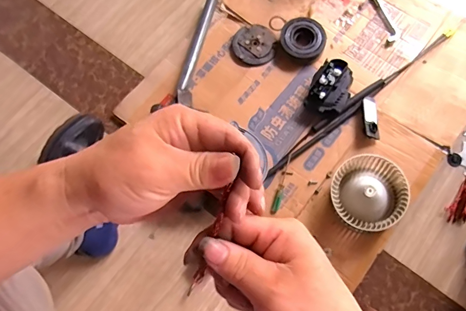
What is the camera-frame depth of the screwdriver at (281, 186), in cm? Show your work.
Opposite edges: (292, 150), (272, 214)
True size across the view ≈ 13.8 cm
Size in the image = √((292 - 272)² + (214 - 150)²) = 67 px
Focal length ≈ 380 px
Depth = focal length · true size / size in the image = 380 · 13.8 / 67 = 78.3 cm
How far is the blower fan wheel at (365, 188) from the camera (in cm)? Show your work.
Opposite edges: (330, 192), (410, 192)
True size across the view ≈ 15.6 cm
Size in the image = 410 - 330 = 80 px
Depth = focal length · true size / size in the image = 380 · 15.6 / 80 = 74.1 cm
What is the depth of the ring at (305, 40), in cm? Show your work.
Opposite edges: (279, 39), (326, 39)
True size across the view ≈ 11.0 cm
Size in the image = 326 - 279 = 47 px
Depth = focal length · true size / size in the image = 380 · 11.0 / 47 = 88.9 cm
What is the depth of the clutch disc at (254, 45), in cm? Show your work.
Opposite edges: (230, 45), (275, 45)
True size across the view ≈ 10.4 cm
Size in the image = 275 - 230 = 45 px
Depth = focal length · true size / size in the image = 380 · 10.4 / 45 = 87.8 cm
